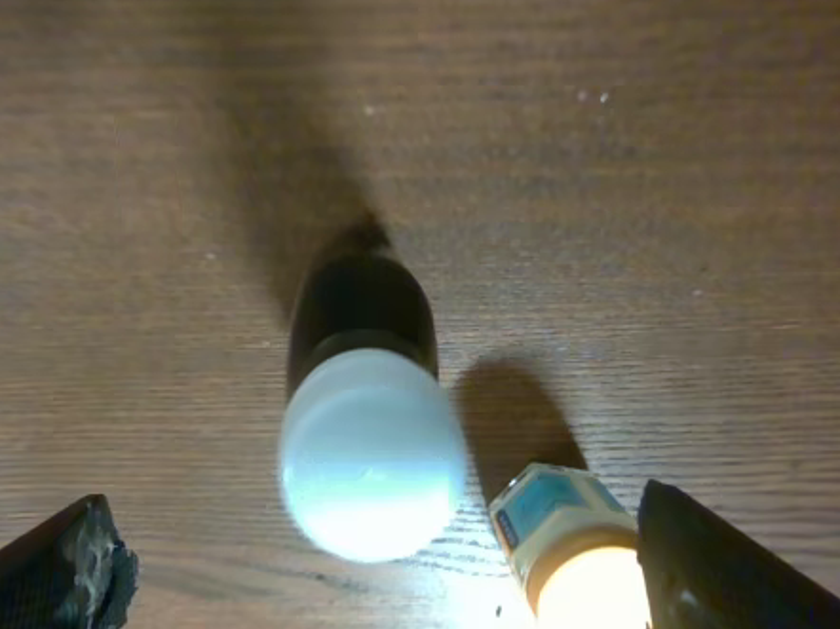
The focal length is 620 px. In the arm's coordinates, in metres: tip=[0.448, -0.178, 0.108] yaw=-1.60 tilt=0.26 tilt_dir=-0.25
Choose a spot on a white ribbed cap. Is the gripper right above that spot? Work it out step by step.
White ribbed cap: pixel (371, 436)
Spot straight below the gripper: (350, 530)
Error right in the picture ≈ 0.003 m
Error up in the picture ≈ 0.014 m
Picture right, in the arm's axes = (cos(yaw), sin(yaw)) = (cos(-1.60), sin(-1.60)) = (-0.029, -1.000)
Picture up, in the arm's axes = (-sin(yaw), cos(yaw)) = (1.000, -0.029)
Move = error right × picture right + error up × picture up = 0.003 × (-0.029, -1.000) + 0.014 × (1.000, -0.029) = (0.014, -0.003) m
Target = tip + move = (0.448, -0.178) + (0.014, -0.003) = (0.462, -0.181) m
Distance to move = √(0.014² + (-0.003)²) = 0.014 m
Lined up (within 0.02 m)? 0.014 < 0.02, so yes
